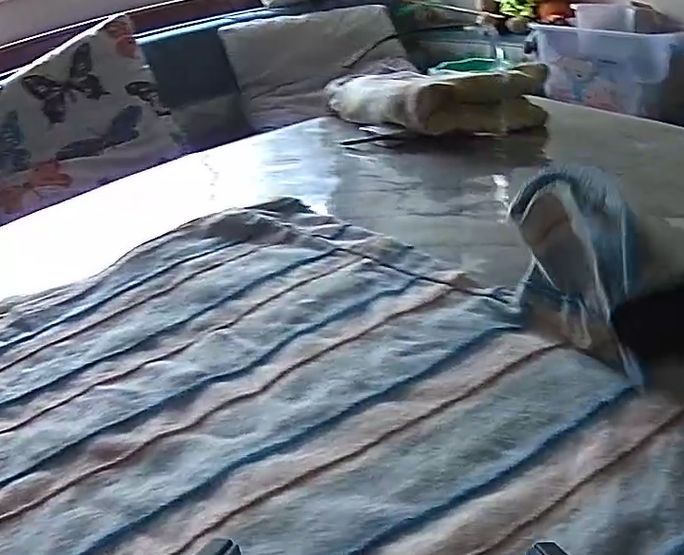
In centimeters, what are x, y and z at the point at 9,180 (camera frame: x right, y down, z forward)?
(-88.9, -28.5, 175.1)

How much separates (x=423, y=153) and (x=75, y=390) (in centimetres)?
36.5

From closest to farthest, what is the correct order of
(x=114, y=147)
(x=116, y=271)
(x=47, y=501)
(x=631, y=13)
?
(x=47, y=501) → (x=116, y=271) → (x=631, y=13) → (x=114, y=147)

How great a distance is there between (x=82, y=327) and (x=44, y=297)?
0.06 meters

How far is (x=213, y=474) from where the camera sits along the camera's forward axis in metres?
0.25

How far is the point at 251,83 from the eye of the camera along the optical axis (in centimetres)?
215.1

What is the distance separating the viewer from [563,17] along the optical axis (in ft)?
6.35

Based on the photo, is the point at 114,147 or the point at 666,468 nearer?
the point at 666,468

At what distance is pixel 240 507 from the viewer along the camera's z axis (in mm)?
229

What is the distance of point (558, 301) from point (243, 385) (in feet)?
0.47

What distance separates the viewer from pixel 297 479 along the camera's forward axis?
0.24 m

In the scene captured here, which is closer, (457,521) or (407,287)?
(457,521)

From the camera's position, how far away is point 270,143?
0.69 metres

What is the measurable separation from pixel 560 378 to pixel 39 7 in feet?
9.02

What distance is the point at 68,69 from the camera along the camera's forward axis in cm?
183.1

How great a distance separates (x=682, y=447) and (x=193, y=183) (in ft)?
1.55

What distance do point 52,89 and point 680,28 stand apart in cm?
176.0

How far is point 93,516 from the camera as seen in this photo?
0.24 m

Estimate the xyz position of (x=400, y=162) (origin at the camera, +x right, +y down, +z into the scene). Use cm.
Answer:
(4.7, -9.3, 56.7)

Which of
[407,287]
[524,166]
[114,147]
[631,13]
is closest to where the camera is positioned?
[407,287]

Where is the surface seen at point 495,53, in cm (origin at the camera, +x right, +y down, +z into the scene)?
(47.3, -72.4, 214.6)

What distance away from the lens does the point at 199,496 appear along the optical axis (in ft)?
0.78

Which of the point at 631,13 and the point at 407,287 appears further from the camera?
the point at 631,13
